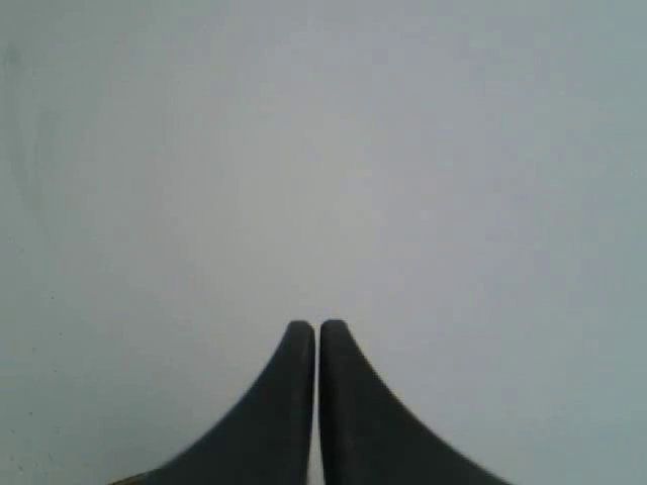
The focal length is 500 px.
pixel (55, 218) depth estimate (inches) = 24.0
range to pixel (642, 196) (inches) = 20.2
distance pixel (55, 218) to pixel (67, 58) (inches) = 7.6
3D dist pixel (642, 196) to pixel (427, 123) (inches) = 9.0
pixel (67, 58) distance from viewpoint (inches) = 23.5
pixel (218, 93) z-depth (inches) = 22.4
